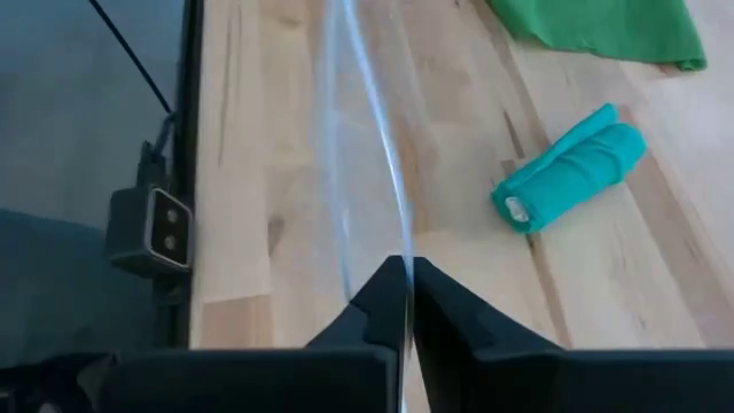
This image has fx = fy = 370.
Question: What depth does the camera see the spot at (559, 67) at?
Answer: 31.6cm or so.

Question: What depth does the camera see the spot at (666, 310) at?
Answer: 23.3cm or so.

Question: What depth does the camera see the spot at (591, 34) at?
Answer: 32.8cm or so.

Question: What depth does the camera see the spot at (181, 208) at?
Answer: 24.5cm or so.

Question: What depth does the camera see the spot at (122, 113) at?
Answer: 122.9cm or so.

